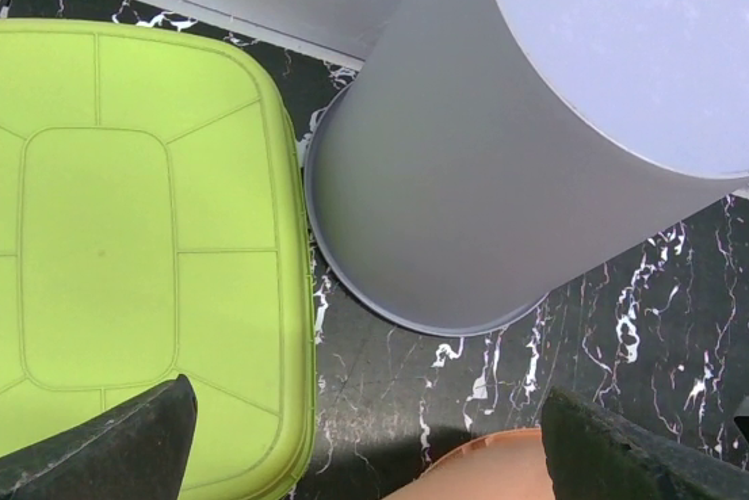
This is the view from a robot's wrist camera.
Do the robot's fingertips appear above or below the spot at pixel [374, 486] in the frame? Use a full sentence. In the frame, the robot's fingertips are above the spot at pixel [374, 486].
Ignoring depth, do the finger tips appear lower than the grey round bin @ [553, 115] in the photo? Yes.
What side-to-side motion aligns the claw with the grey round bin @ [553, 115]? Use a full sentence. Seen from the wrist camera, the grey round bin is offset from the fingertips by 7.4cm right.
